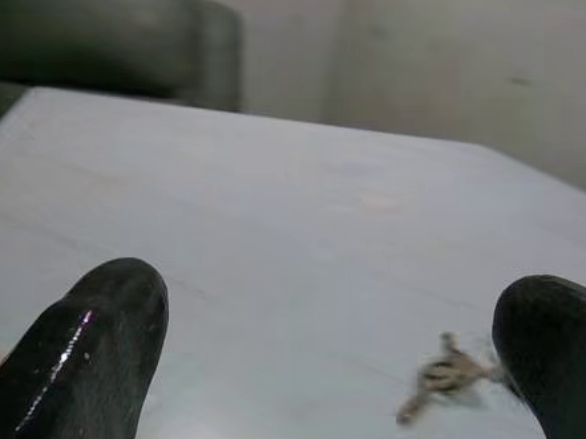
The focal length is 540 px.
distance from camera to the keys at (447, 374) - 0.279 m
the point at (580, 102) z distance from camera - 0.932 m
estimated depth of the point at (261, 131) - 0.787 m
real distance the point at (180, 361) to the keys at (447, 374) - 0.138 m
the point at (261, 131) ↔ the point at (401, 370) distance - 0.553 m
